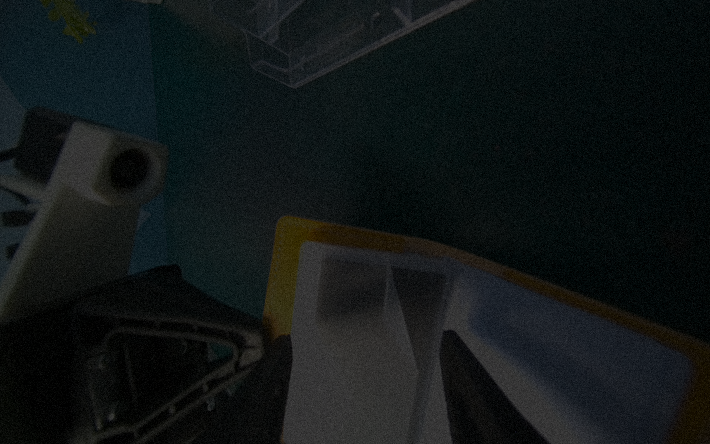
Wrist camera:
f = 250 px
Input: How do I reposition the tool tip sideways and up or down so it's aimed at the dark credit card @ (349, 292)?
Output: left by 0.1 inches / up by 0.4 inches
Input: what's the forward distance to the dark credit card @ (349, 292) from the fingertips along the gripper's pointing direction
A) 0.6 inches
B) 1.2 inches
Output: A)
